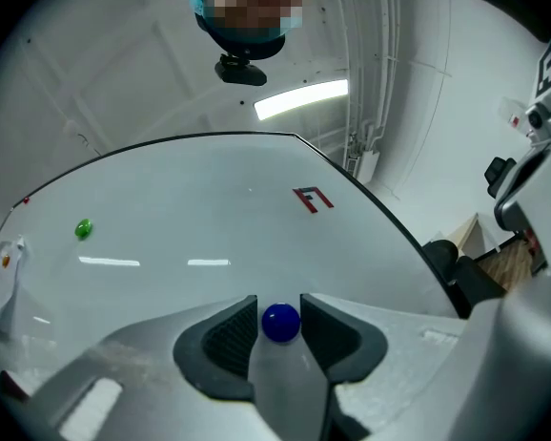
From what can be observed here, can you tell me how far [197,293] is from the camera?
105 mm

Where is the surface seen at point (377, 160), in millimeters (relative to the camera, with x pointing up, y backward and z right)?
(1322, -2659, 2268)

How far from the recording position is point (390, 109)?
1785 mm

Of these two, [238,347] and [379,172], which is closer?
[238,347]

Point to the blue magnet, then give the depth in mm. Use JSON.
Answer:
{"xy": [280, 322], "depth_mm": 88}

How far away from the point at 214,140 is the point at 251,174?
0.615ft

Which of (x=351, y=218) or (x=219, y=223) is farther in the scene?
(x=351, y=218)

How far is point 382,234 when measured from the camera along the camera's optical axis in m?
0.19

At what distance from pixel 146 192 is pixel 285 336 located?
0.815 feet

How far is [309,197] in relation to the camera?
22.0cm

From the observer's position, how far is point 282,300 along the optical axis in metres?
0.12

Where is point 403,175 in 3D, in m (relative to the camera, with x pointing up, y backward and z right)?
(0.919, -2.274, 2.598)

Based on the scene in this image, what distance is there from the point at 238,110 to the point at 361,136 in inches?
85.59

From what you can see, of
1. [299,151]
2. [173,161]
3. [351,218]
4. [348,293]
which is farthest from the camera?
[299,151]

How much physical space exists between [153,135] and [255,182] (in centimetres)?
244.0

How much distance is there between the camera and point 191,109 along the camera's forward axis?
4.939 feet

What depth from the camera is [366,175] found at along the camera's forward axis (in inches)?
110.86

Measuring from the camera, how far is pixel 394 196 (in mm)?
2706
